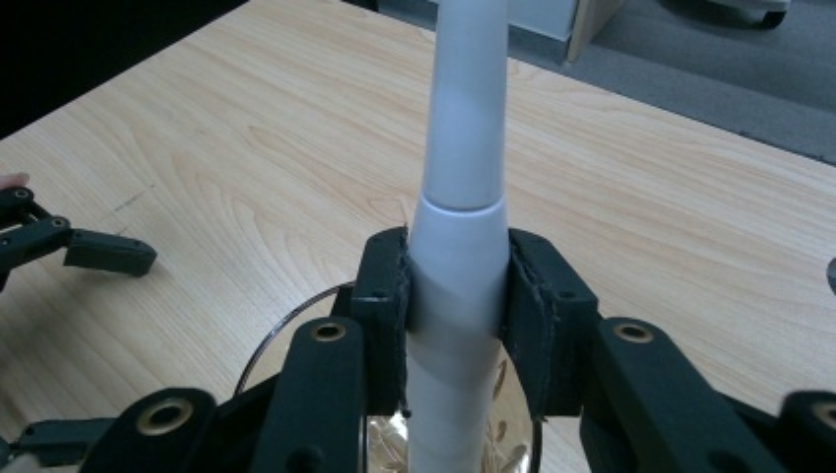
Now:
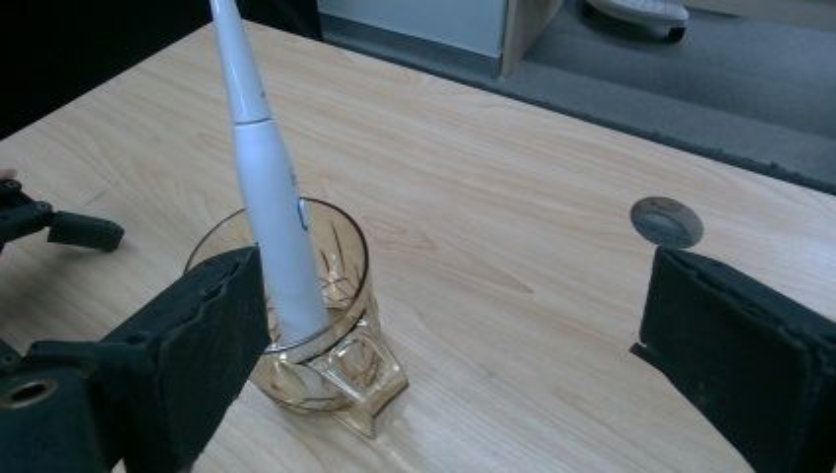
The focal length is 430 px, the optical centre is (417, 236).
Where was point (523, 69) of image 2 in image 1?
[591, 55]
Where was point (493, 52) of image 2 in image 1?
[561, 34]
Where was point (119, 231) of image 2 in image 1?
[151, 254]
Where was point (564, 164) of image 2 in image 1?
[720, 195]
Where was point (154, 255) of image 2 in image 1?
[192, 285]
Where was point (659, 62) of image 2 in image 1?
[750, 51]
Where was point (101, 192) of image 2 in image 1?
[134, 195]
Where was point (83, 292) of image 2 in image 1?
[105, 330]
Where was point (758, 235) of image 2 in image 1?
out of view
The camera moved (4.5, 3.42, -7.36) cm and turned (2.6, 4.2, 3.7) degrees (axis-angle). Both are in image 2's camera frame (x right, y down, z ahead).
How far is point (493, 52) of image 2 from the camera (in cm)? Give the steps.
Match in image 1: (561, 34)
Lens distortion: small
Corrected for the turn = (561, 34) rotated by (-2.6, -4.2, -3.7) degrees = (512, 54)
Parallax in x = 512 - 493 = 19 px
Pixels from centre = 512 - 417 = 95 px
Depth = (focal length · move right - pixels from centre · move ahead) / parallax = (430 · 4.5 - 95 · (-7.36)) / 19 = (1935 - (-699.2)) / 19 = 2634.2 / 19 = 138.6 cm
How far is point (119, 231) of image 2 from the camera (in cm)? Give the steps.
Match in image 1: (151, 254)
Lens distortion: small
Corrected for the turn = (151, 254) rotated by (-2.6, -4.2, -3.7) degrees = (107, 294)
Parallax in y = 294 - 231 = 63 px
Pixels from centre = 294 - 236 = 58 px
Depth = (focal length · move down - pixels from centre · move ahead) / parallax = (430 · 3.42 - 58 · (-7.36)) / 63 = (1470.6 - (-426.88)) / 63 = 1897.48 / 63 = 30.1 cm
